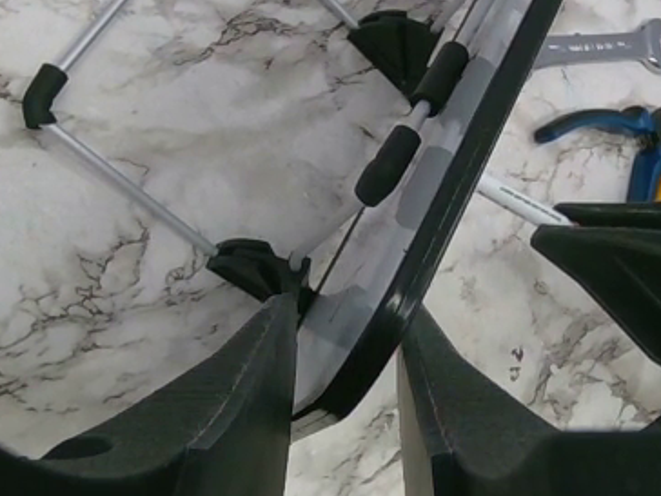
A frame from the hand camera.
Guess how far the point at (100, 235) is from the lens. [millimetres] 296 mm.
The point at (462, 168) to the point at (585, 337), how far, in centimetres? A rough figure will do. 37 cm.
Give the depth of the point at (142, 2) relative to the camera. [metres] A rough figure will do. 0.32 m.
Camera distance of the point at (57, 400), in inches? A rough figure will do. 11 in.
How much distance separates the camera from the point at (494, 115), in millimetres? 127 mm.
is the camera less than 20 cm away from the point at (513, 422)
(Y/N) Y.
